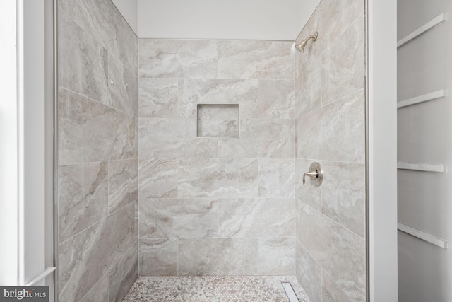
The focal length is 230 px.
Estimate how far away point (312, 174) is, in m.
1.280
